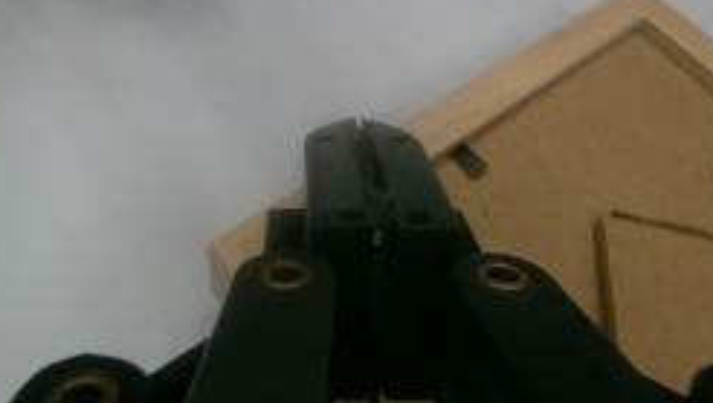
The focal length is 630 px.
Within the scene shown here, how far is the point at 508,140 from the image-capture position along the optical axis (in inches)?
6.03

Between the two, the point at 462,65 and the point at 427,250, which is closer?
the point at 427,250

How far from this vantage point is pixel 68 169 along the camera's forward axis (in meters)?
0.135

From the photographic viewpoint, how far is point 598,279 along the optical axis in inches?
5.30

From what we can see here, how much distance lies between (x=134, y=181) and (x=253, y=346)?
0.088 meters

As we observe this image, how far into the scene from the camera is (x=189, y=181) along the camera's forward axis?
0.140 metres

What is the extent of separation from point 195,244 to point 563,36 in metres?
0.111

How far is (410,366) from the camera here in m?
0.082

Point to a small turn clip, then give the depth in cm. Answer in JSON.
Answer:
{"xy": [468, 160], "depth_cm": 14.6}

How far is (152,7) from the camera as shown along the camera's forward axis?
0.160 m

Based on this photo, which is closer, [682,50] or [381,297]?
[381,297]

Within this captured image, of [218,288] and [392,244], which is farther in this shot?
[218,288]

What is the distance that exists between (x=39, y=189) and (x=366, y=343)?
0.089 meters

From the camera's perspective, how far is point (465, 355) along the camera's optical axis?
0.072 metres

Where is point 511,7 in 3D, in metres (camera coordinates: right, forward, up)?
(0.045, 0.184, 0.057)

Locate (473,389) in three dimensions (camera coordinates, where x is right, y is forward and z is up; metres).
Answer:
(0.012, 0.071, -0.020)

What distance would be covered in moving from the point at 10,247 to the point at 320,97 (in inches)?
3.11

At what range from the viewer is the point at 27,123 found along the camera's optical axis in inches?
5.43

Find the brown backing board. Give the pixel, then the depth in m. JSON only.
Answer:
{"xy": [668, 163], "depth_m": 0.161}
